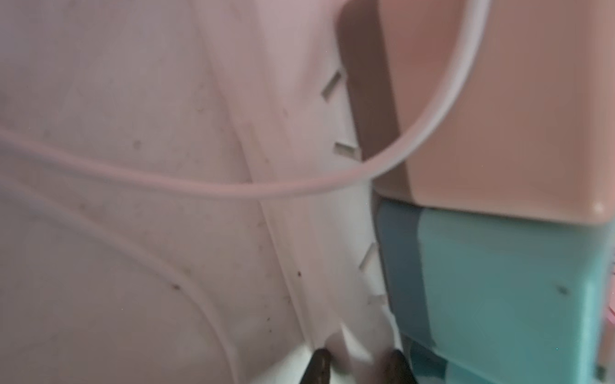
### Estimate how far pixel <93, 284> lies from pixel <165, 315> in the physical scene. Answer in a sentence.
Pixel <165, 315> and pixel <93, 284> sit about 1.6 cm from each other.

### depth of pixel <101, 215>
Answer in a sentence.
The range from the camera to pixel <101, 215> is 6.6 cm.

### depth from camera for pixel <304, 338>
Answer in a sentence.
The depth of pixel <304, 338> is 10.1 cm.

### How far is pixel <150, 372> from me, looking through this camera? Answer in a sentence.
Measured from the camera, pixel <150, 372> is 7.6 cm away.

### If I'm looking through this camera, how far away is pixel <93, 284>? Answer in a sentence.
The depth at pixel <93, 284> is 6.8 cm.

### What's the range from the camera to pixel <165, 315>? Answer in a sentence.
Pixel <165, 315> sits 7.6 cm from the camera.

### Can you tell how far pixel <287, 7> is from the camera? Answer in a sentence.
Along the camera's viewing axis, pixel <287, 7> is 6.7 cm out.

